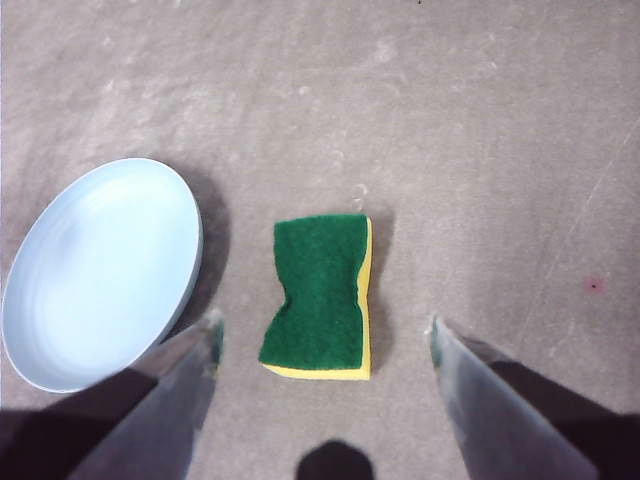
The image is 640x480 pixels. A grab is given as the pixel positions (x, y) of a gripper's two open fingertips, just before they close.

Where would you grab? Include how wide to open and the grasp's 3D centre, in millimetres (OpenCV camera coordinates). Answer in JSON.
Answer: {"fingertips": [[275, 303], [386, 299]], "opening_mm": 80, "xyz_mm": [0, 42, 302]}

